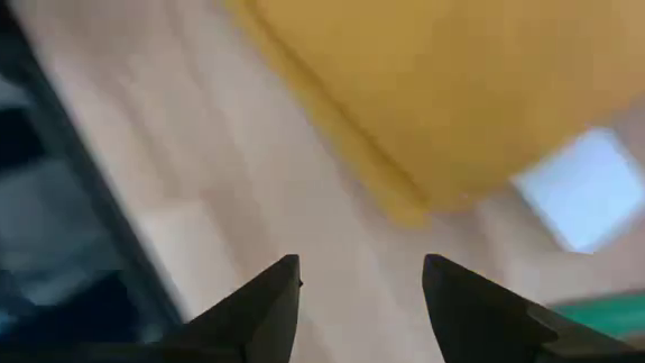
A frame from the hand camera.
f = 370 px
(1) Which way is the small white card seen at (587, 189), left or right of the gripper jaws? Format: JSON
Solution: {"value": "right"}
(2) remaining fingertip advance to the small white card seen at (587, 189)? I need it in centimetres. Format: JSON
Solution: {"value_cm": 3.1}
